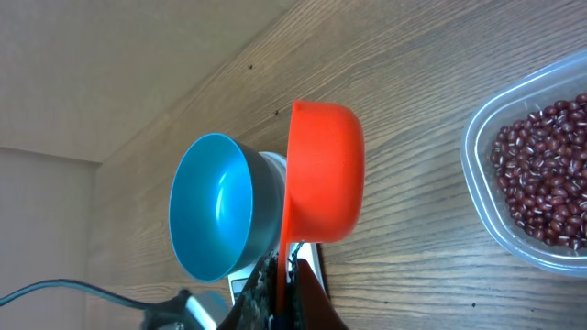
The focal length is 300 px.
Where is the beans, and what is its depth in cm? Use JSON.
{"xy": [546, 174], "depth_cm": 19.3}
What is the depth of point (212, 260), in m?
0.365
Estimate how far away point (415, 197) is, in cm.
28.7
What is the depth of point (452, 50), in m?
0.285
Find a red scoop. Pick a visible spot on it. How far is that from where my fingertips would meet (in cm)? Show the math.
Where the fingertips would meet: at (290, 272), depth ≈ 9.5 cm
Red scoop: at (326, 174), depth ≈ 8.7 cm
Forward = object depth - fingertip depth = 8.7 - 9.5 = -0.8 cm
Right of the fingertips ≈ 1.1 cm
Down from the fingertips ≈ -3.2 cm
Straight-line distance = sqrt(forward^2 + right^2 + down^2) = sqrt((-0.8)^2 + 1.1^2 + (-3.2)^2) = 3.5 cm
